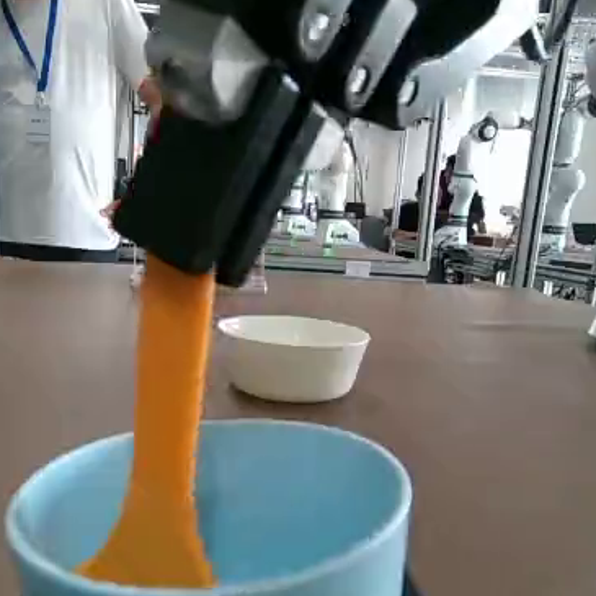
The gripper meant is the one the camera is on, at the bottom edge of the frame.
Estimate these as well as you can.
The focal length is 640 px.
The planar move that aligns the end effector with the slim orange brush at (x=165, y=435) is 1 cm to the left and 4 cm up.
